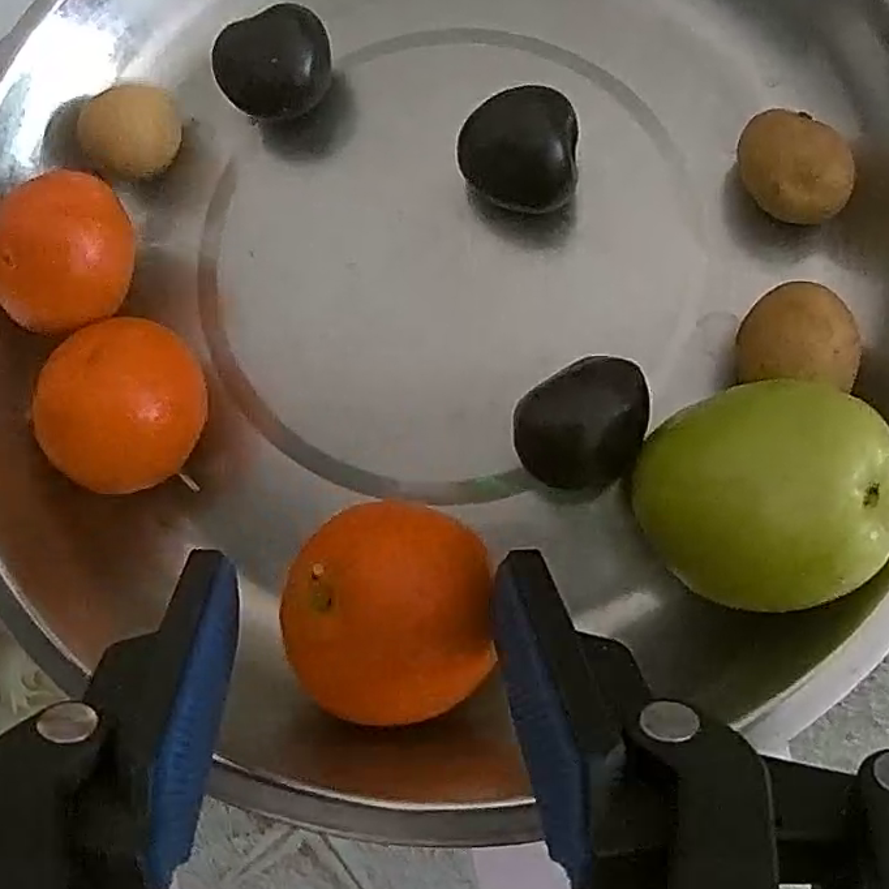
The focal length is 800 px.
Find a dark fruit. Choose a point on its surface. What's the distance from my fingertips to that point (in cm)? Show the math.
Where the fingertips would meet: at (365, 588), depth ≈ 12.9 cm
Dark fruit: at (583, 421), depth ≈ 13.5 cm
Ahead = object depth - fingertip depth = 13.5 - 12.9 = 0.6 cm
Right of the fingertips ≈ 3.8 cm
Down from the fingertips ≈ -2.7 cm
Total distance = sqrt(ahead^2 + right^2 + down^2) = sqrt(0.6^2 + 3.8^2 + (-2.7)^2) = 4.7 cm
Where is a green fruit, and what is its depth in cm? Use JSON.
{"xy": [771, 493], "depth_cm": 10.4}
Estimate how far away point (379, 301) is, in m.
0.175
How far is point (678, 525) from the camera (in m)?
0.120
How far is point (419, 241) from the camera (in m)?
0.177
